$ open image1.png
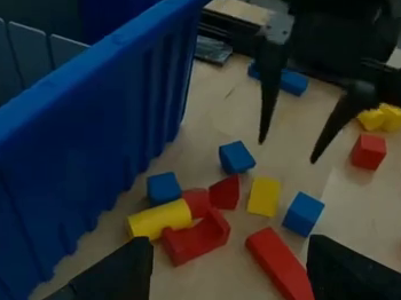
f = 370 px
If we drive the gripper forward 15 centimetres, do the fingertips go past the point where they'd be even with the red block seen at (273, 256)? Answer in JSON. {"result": false}
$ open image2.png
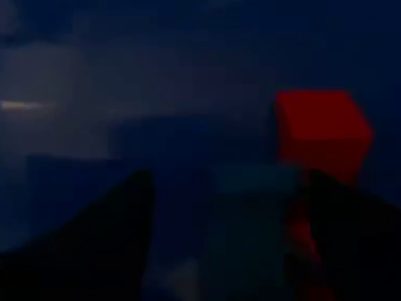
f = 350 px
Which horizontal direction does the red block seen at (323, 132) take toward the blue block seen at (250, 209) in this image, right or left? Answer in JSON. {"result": "left"}
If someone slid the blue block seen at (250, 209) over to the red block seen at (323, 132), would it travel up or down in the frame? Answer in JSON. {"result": "up"}
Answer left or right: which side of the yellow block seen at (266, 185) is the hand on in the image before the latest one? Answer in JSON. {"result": "left"}
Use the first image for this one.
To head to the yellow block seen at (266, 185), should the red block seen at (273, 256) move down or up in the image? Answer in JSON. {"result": "up"}
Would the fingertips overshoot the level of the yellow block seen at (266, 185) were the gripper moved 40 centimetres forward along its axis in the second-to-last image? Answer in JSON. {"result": true}
